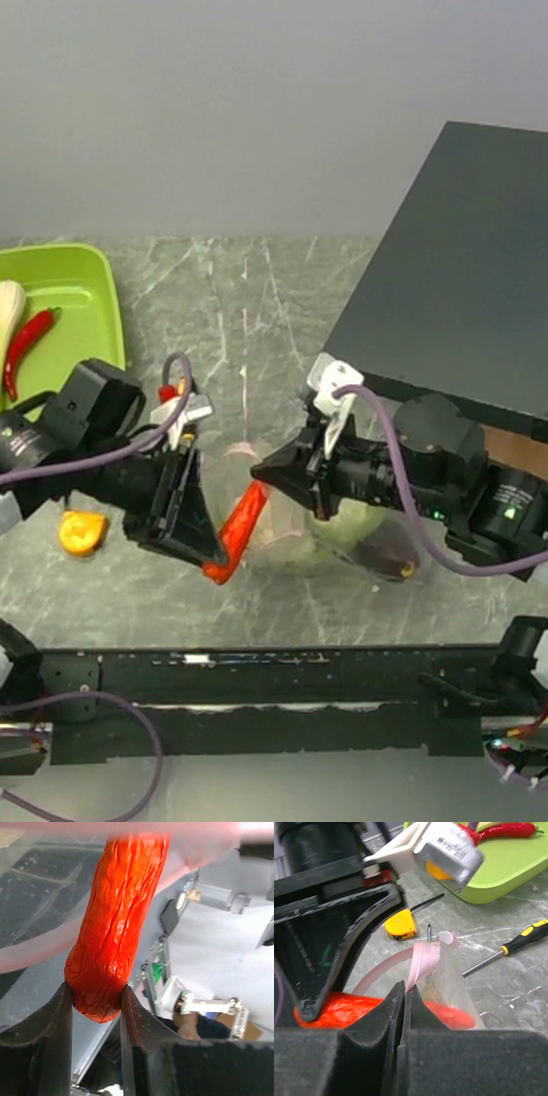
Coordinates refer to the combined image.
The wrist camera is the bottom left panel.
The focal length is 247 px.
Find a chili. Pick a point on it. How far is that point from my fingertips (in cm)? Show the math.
Where the fingertips would meet: at (100, 989), depth ≈ 14.9 cm
Chili: at (120, 919), depth ≈ 10.7 cm
Ahead = object depth − fingertip depth = 10.7 − 14.9 = -4.2 cm
Right of the fingertips ≈ 1.0 cm
Down from the fingertips ≈ -3.5 cm
Distance = √(ahead² + right² + down²) = √((-4.2)² + 1.0² + (-3.5)²) = 5.6 cm
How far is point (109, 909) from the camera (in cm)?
10.5
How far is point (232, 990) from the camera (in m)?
1.85
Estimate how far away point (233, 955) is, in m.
1.53
